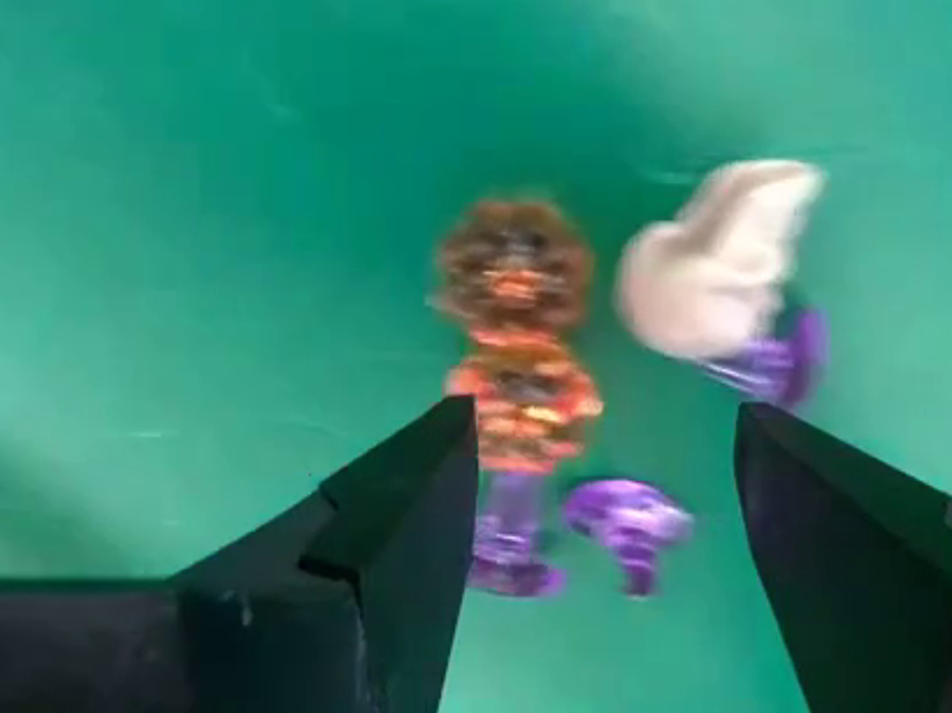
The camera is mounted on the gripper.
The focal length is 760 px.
Query: sideways + vertical offset from gripper axis to the orange trinket @ (516, 335)
No need to be exact. Tell me briefly.
Result: Roughly 14 millimetres left and 11 millimetres up.
Query: What distance along the pointing axis separates the jaws from the orange trinket @ (516, 335)? No need to be exact. Tell me briefly.
Result: Roughly 9 millimetres.
